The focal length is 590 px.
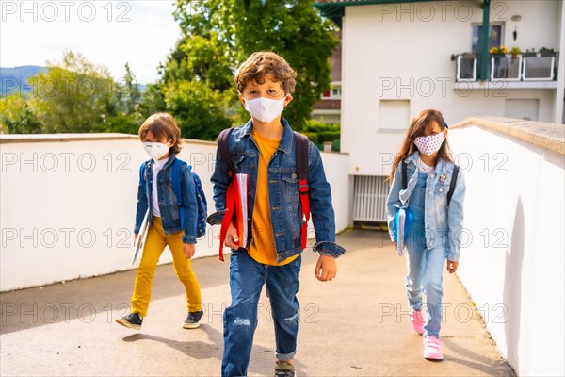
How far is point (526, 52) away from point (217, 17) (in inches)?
483

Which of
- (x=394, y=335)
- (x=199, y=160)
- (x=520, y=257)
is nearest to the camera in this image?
(x=520, y=257)

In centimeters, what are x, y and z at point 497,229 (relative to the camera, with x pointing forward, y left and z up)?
(480, -174, -33)

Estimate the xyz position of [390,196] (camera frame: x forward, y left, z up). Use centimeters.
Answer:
(467, -85, -6)

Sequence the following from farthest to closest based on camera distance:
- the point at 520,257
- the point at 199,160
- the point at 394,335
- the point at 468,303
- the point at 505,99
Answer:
the point at 505,99, the point at 199,160, the point at 468,303, the point at 394,335, the point at 520,257

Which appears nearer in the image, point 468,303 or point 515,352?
point 515,352

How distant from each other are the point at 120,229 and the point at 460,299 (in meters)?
4.00

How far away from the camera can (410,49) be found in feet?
69.2

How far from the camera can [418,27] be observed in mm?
21125

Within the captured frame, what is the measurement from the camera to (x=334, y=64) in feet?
147

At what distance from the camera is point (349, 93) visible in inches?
855

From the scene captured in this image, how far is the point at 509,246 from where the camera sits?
4.27 m

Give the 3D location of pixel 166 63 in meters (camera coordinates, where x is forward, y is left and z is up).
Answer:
(38.88, 7.61, 8.16)

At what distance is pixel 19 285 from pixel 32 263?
0.82 feet

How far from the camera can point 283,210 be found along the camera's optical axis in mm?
3408

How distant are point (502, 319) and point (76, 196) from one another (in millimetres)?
4563

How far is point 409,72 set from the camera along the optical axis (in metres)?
21.3

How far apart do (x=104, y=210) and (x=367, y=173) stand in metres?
16.1

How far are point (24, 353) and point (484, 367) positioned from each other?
10.6 feet

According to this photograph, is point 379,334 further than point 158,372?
Yes

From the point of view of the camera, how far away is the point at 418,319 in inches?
190

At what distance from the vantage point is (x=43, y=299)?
225 inches
